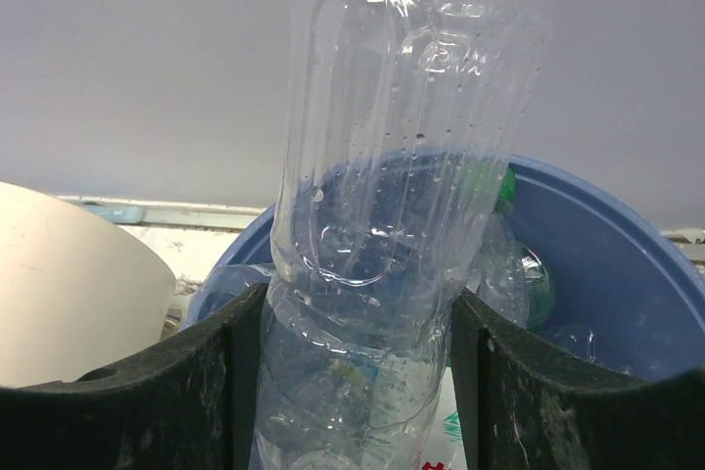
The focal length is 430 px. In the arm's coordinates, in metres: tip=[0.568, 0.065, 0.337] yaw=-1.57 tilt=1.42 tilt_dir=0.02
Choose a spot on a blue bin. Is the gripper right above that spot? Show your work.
Blue bin: pixel (634, 289)
Where the gripper would land: (356, 290)
Gap right in the image ~ 0.126 m
Gap up in the image ~ 0.020 m
Image right, in the arm's axes = (cos(yaw), sin(yaw)) = (cos(-1.57), sin(-1.57)) = (0.001, -1.000)
Image up, in the arm's axes = (-sin(yaw), cos(yaw)) = (1.000, 0.001)
Move = gap right * image right + gap up * image up = 0.126 * (0.001, -1.000) + 0.020 * (1.000, 0.001) = (0.020, -0.126) m
Target = tip + move = (0.568, 0.065) + (0.020, -0.126) = (0.588, -0.061) m
Distance to move = sqrt(0.020**2 + (-0.126)**2) = 0.128 m
Lined up (within 0.02 m)? 0.128 >= 0.02, so no
